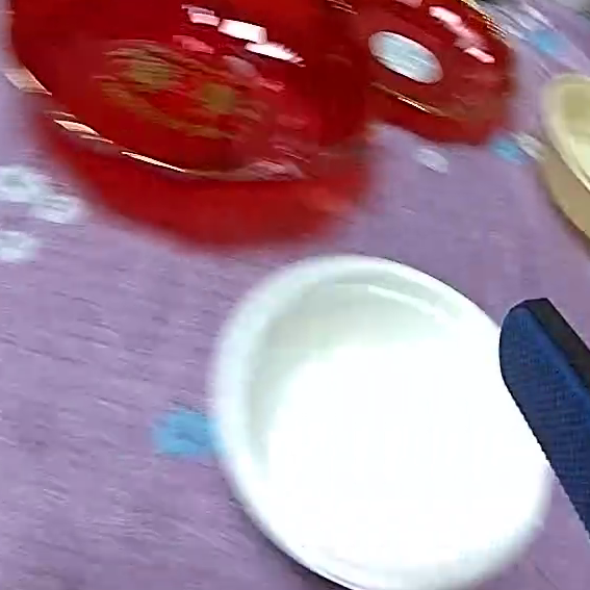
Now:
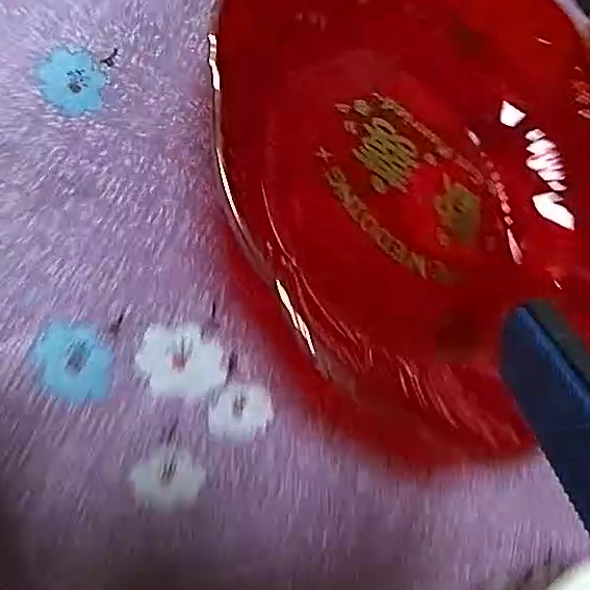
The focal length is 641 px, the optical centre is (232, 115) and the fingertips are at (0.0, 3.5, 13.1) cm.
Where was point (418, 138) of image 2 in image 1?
[173, 61]
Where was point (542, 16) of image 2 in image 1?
out of view
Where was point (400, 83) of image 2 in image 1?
[150, 32]
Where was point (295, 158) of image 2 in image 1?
[72, 80]
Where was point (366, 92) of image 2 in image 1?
[125, 42]
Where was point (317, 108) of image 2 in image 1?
[90, 56]
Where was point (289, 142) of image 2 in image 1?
[67, 72]
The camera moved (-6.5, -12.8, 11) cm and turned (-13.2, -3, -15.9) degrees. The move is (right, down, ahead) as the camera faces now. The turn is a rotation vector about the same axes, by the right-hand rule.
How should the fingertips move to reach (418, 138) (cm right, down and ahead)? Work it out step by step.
Same point in image 1: (173, 61)
Lens distortion: small
Corrected for the turn = (173, 61) rotated by (13.2, 3, 15.9) degrees = (243, -102)
Parallax in y = -102 - 138 = -240 px
Pixels from centre = -102 - 115 = -217 px
Depth = (focal length × move down - pixels from centre × move ahead) / parallax = (641 × (-12.8) - (-217) × 11) / (-240) = (-8204.8 - (-2387)) / (-240) = -5817.8 / (-240) = 24.2 cm
Right of the camera ≈ 7.2 cm
Down from the camera ≈ 0.9 cm
Offset = (right, down, depth) - fingertips = (7.2, 0.9, 24.2) - (0.0, 3.5, 13.1) = (7.2, -2.6, 11.1) cm
Would the fingertips close on that exact spot? no
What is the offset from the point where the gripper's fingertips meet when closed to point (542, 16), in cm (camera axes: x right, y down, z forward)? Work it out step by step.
Same point in image 1: out of view, so can't triangulate
Depth by eye ≈ 23.9 cm
Right of the camera ≈ 12.7 cm
Down from the camera ≈ -4.1 cm
Offset = (right, down, depth) - fingertips = (12.7, -4.1, 23.9) - (0.0, 3.5, 13.1) = (12.7, -7.6, 10.8) cm
Would the fingertips close on that exact spot? no
